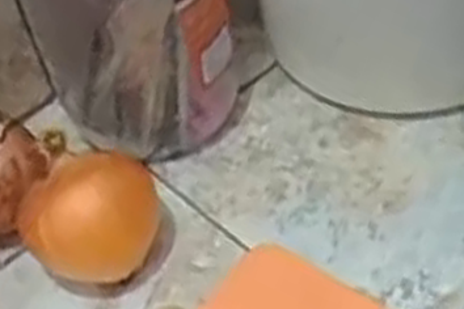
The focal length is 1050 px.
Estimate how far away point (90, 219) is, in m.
0.561
